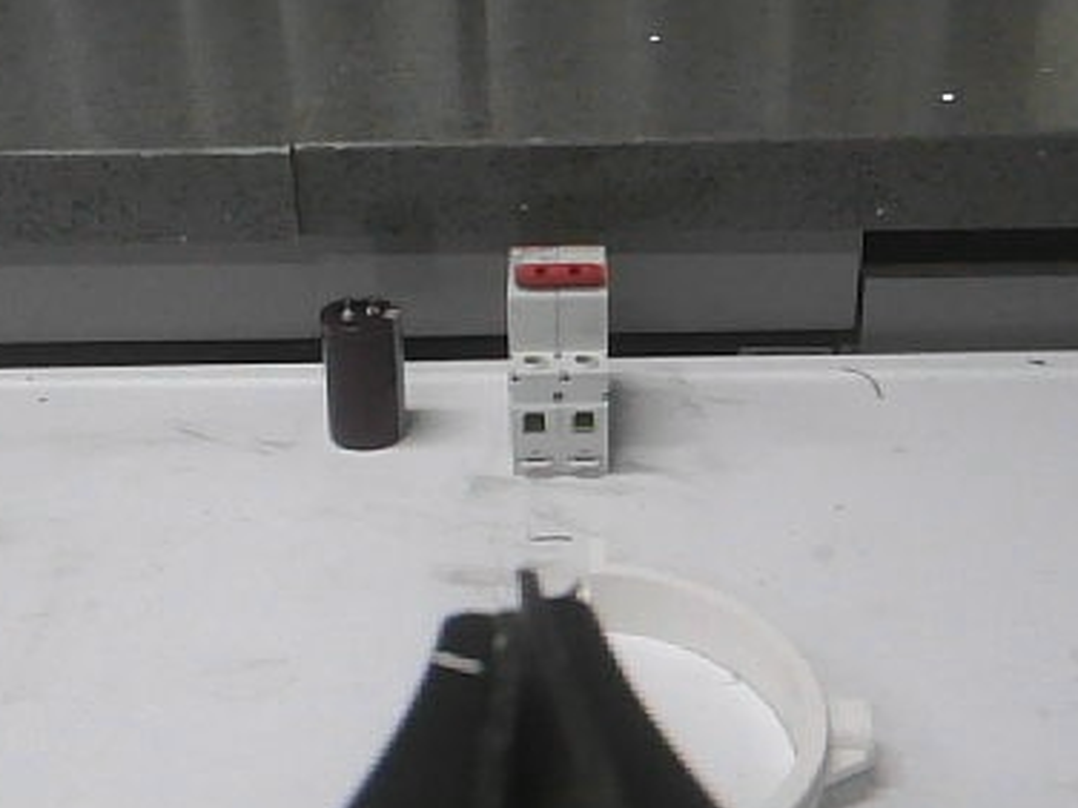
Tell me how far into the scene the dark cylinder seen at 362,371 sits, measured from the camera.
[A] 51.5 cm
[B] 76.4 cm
A
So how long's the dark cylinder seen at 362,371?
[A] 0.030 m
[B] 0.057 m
B
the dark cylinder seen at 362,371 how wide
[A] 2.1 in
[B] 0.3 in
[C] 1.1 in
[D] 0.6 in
C
